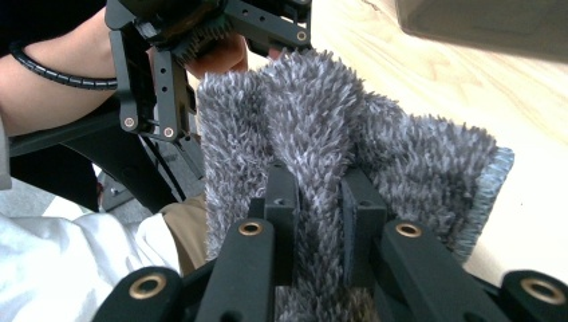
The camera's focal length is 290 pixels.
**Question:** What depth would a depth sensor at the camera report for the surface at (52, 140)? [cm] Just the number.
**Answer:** 38.9

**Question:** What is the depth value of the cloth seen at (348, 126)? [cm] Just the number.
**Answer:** 8.8

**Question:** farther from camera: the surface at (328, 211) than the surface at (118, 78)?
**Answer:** Nope

